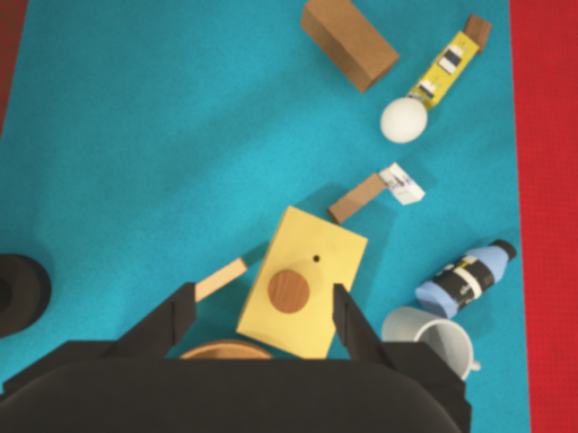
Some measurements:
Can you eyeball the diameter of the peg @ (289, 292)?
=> 4 cm
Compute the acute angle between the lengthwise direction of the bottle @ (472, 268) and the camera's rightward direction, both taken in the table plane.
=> 32 degrees
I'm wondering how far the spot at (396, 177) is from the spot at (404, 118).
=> 7 cm
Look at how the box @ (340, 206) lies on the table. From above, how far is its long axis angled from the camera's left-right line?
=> 37 degrees
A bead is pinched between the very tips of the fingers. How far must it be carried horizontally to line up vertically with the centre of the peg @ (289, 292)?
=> 3 cm
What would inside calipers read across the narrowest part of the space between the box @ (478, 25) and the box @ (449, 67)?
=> 3 cm
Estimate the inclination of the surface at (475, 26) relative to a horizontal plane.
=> 0 degrees
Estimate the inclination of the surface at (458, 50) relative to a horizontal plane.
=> 0 degrees
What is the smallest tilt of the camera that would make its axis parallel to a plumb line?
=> 10 degrees
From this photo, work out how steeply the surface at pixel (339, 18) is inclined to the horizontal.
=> 0 degrees
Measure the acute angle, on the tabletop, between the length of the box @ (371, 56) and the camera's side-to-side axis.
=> 47 degrees
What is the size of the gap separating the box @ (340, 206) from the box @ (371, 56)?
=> 12 cm
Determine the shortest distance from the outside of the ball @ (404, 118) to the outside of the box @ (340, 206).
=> 5 cm
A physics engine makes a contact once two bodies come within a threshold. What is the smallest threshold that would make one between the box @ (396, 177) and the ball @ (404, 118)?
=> 4 cm
